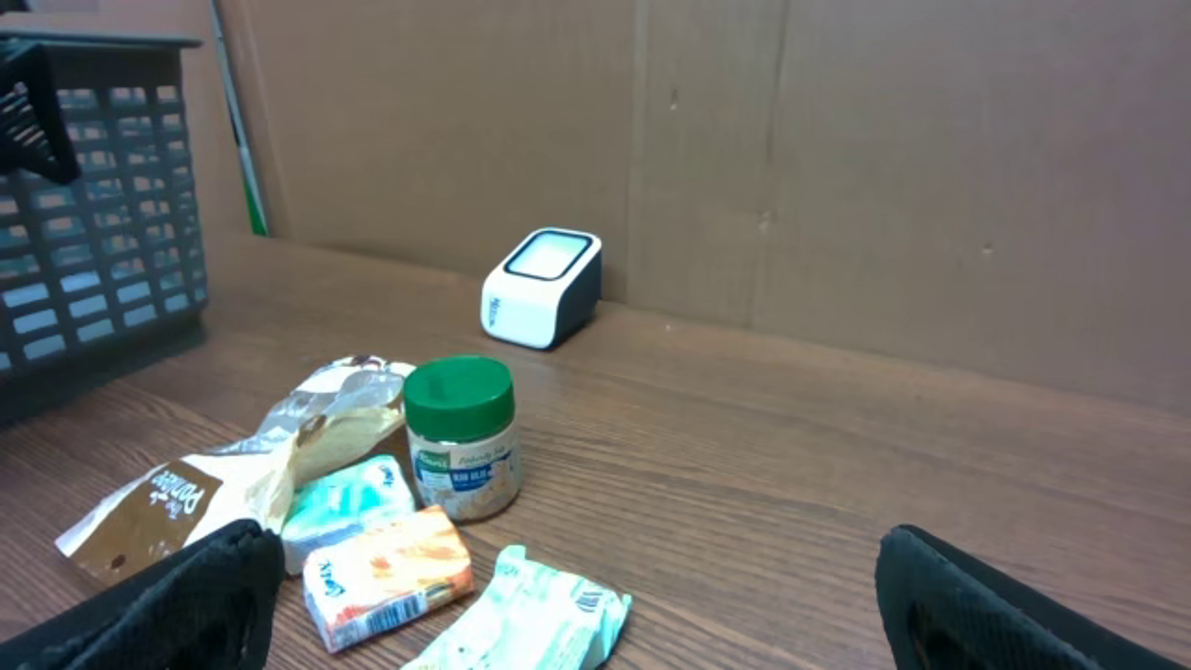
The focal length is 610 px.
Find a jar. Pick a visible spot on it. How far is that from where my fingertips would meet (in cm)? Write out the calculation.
Where the fingertips would meet: at (588, 554), depth ≈ 9.5 cm
Jar: at (460, 408), depth ≈ 33.9 cm
Forward = object depth − fingertip depth = 33.9 − 9.5 = 24.4 cm
Right of the fingertips ≈ -7.2 cm
Down from the fingertips ≈ 0.8 cm
Total distance = √(forward² + right² + down²) = √(24.4² + (-7.2)² + 0.8²) = 25.5 cm
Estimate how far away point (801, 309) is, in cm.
60.8
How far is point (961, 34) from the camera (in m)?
0.466
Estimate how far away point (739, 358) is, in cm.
57.9
